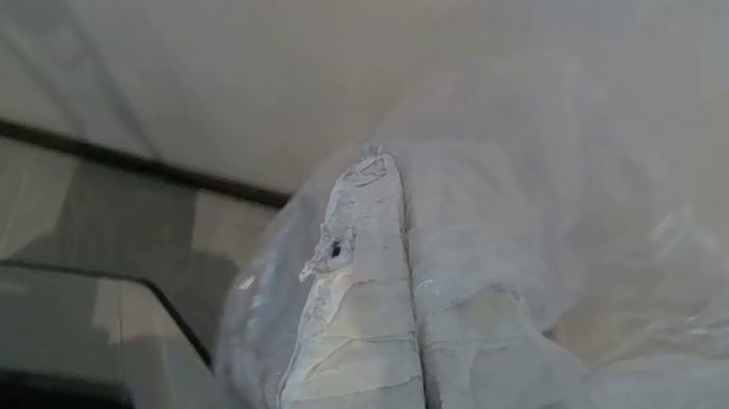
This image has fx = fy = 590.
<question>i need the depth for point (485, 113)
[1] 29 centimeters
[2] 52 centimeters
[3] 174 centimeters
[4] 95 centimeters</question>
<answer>[2]</answer>
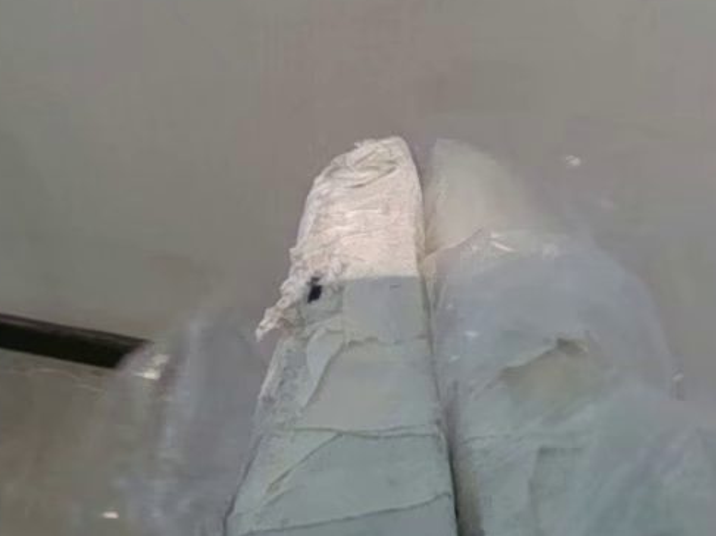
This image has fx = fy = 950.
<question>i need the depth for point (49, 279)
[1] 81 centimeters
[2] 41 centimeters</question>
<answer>[1]</answer>
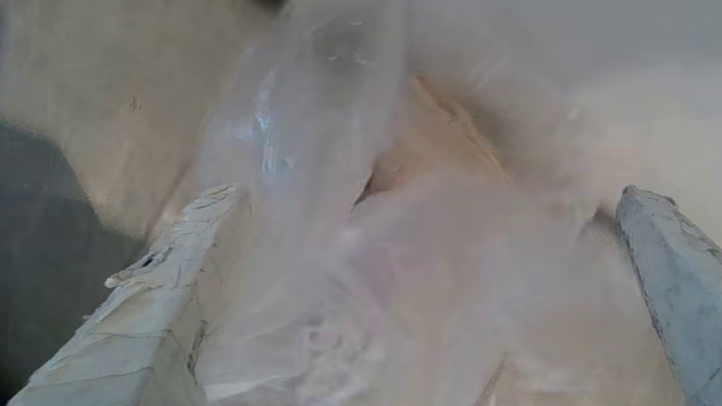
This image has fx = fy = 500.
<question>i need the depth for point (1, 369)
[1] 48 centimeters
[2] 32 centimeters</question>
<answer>[1]</answer>
